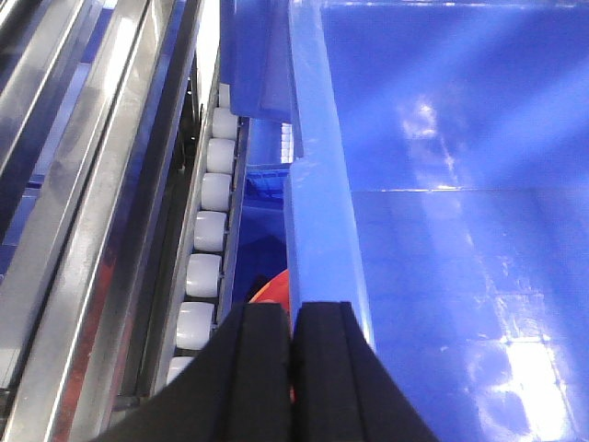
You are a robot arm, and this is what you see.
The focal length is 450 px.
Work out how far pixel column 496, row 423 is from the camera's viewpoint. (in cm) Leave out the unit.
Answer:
28.9
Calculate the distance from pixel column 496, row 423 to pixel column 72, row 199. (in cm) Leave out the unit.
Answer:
32.0
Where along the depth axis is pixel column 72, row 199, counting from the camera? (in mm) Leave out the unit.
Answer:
330
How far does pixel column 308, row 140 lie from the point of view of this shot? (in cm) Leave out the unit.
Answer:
18.3
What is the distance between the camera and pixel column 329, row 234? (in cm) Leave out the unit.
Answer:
16.1
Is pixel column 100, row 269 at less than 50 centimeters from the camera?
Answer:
Yes
